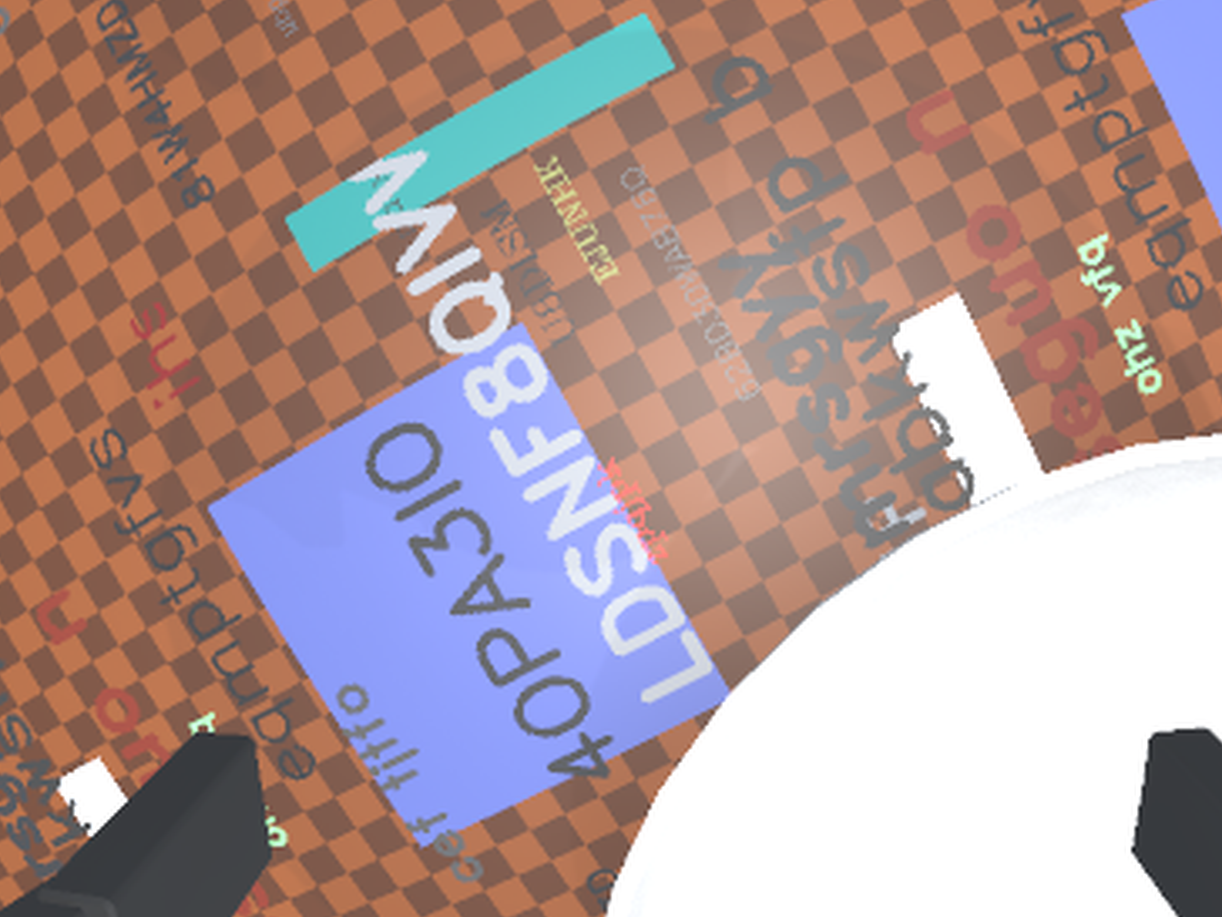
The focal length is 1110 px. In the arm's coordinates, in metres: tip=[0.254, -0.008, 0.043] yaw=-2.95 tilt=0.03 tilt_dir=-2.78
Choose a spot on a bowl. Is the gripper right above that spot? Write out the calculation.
Bowl: at (981, 915)
Going straight down, the gripper lands at: (683, 583)
Gap right in the picture ≈ 0.063 m
Gap up in the picture ≈ -0.073 m
Picture right, in the arm's axes = (cos(yaw), sin(yaw)) = (cos(-2.95), sin(-2.95)) = (-0.982, -0.190)
Picture up, in the arm's axes = (-sin(yaw), cos(yaw)) = (0.190, -0.982)
Move = gap right * picture right + gap up * picture up = 0.063 * (-0.982, -0.190) + (-0.073) * (0.190, -0.982) = (-0.076, 0.060) m
Target = tip + move = (0.254, -0.008) + (-0.076, 0.060) = (0.178, 0.052) m
Distance to move = sqrt((-0.076)^2 + 0.060^2) = 0.097 m
Lined up (within 0.02 m)? 0.097 >= 0.02, so no
